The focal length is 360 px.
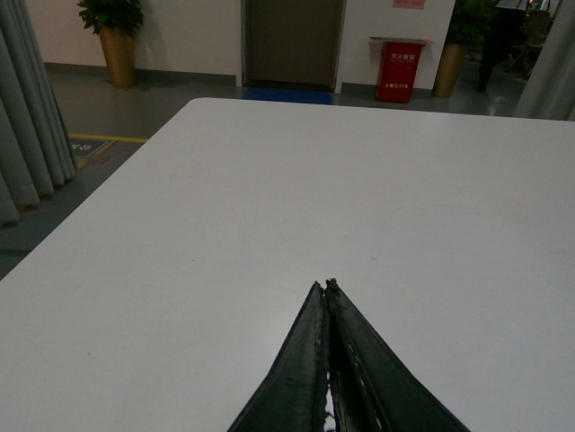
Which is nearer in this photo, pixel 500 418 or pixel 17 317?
pixel 500 418

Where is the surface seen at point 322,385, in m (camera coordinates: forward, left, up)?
(0.066, -0.007, -0.030)

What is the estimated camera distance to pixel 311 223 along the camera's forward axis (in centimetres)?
33.4

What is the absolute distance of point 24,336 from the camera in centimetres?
21.7

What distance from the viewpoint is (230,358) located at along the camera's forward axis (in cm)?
20.7

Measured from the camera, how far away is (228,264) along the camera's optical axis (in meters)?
0.279

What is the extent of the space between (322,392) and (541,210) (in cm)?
41.3

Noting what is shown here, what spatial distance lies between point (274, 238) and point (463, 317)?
0.157 metres

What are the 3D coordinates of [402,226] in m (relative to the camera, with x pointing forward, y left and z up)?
(0.338, -0.109, -0.005)

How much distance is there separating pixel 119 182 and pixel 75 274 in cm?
15.2

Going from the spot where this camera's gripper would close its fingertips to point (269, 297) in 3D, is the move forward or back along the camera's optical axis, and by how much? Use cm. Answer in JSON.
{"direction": "forward", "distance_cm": 14.8}

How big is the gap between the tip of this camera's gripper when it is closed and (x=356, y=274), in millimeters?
180

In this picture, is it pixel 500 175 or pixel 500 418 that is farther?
pixel 500 175

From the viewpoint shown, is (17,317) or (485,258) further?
(485,258)

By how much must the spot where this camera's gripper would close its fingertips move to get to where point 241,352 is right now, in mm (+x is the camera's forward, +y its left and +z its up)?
(109, 36, -56)

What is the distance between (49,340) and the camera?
0.707ft

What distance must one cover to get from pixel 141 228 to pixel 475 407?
0.280m

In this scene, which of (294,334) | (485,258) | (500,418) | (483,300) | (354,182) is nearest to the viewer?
(294,334)

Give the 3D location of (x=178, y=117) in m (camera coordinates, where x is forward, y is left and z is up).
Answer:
(0.591, 0.181, 0.172)

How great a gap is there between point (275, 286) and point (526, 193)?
1.094ft

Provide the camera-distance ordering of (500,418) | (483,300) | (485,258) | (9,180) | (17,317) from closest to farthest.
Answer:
1. (500,418)
2. (17,317)
3. (483,300)
4. (485,258)
5. (9,180)

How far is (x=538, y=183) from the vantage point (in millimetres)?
437

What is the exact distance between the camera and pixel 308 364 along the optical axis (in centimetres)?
6.9

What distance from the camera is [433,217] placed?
354 mm

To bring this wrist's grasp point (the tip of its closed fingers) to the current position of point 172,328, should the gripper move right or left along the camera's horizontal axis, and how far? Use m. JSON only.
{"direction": "left", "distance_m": 0.081}

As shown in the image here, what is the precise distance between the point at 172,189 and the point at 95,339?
194 mm

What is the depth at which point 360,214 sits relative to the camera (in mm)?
352
